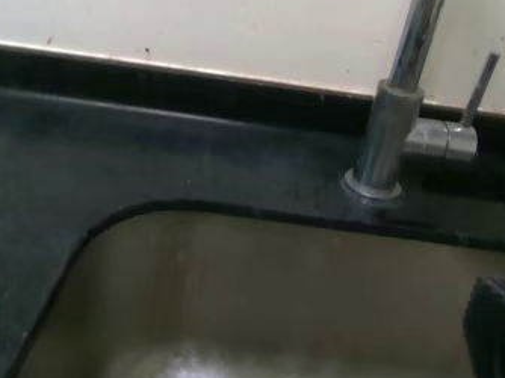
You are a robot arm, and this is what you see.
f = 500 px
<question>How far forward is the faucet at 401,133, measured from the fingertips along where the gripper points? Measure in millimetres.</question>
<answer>214</answer>
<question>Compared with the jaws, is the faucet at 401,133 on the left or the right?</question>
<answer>right</answer>
